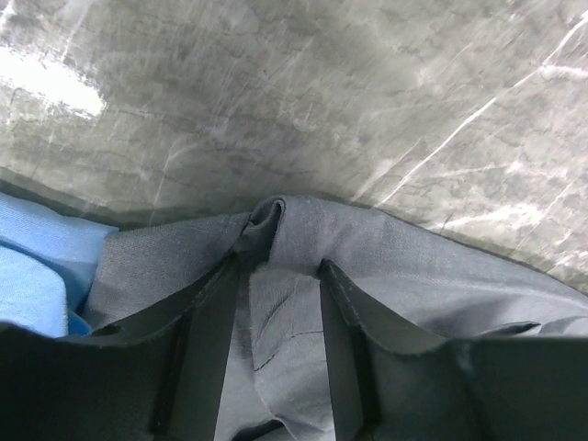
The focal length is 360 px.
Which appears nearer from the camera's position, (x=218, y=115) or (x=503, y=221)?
(x=218, y=115)

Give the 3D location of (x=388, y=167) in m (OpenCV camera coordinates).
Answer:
(0.040, -0.023, 0.150)

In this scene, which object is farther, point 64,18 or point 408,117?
point 408,117

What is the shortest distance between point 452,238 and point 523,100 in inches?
2.79

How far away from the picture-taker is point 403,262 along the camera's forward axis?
175mm

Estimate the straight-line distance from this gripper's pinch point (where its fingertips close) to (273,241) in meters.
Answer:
0.011

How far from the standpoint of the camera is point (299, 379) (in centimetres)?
20.4

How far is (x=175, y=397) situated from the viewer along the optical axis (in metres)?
0.072

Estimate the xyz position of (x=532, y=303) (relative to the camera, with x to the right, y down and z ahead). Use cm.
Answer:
(14.9, 5.0, 22.1)

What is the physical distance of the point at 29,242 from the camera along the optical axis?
108 mm

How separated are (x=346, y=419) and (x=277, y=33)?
0.108 metres

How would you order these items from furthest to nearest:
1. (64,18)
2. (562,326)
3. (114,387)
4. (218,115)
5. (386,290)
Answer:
(562,326) > (386,290) > (218,115) > (64,18) > (114,387)

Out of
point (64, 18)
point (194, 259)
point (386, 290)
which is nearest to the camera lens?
point (64, 18)

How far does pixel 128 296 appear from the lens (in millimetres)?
132

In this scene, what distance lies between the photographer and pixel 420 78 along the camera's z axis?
0.434 ft

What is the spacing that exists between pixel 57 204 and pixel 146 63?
2.20 inches

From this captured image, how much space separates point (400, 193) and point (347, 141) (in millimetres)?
39

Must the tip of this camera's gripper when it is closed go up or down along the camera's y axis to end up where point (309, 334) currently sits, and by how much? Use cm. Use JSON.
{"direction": "down", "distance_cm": 4.1}

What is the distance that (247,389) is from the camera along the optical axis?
0.198 m

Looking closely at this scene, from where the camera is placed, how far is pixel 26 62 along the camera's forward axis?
9.7 centimetres

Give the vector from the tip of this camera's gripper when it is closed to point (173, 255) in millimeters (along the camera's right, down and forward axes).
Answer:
(-39, -5, -14)

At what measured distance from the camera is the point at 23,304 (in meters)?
0.114

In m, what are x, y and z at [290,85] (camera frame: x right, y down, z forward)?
(-0.001, -0.046, 0.120)

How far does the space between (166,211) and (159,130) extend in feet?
0.101

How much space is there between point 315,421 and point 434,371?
21.5 cm

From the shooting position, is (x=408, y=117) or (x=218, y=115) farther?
(x=408, y=117)

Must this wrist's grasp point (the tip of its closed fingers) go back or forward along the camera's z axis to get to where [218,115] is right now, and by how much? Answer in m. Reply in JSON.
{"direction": "back", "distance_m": 0.031}
